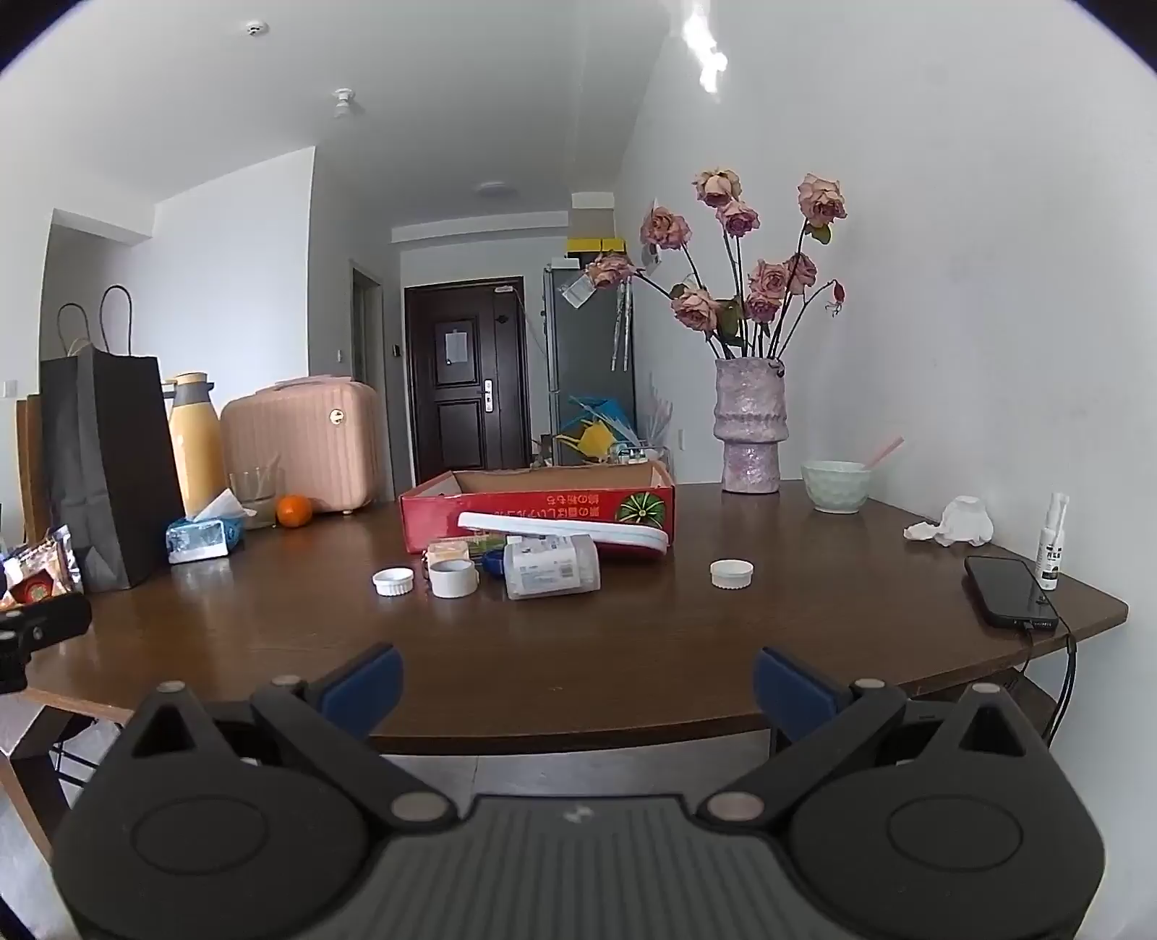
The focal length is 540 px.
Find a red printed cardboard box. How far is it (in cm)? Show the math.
Pixel: (628, 491)
Edge pixels: (401, 512), (674, 502)
Size in the image = √((674 − 401)² + (512 − 502)²) = 273 px
Physical size ≈ 32.0 cm
Distance = focal length × physical size / size in the image = 540 × 32.0 / 273 = 63.3 cm
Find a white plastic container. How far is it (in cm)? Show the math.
Pixel: (548, 566)
Edge pixels: (503, 569), (598, 559)
Size in the image = √((598 − 503)² + (569 − 559)²) = 96 px
Physical size ≈ 8.2 cm
Distance = focal length × physical size / size in the image = 540 × 8.2 / 96 = 46.1 cm
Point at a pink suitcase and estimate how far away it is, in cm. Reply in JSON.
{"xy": [319, 422], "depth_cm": 84.1}
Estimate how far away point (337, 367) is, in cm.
321.9
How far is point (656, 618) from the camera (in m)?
0.419
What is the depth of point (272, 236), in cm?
252.4
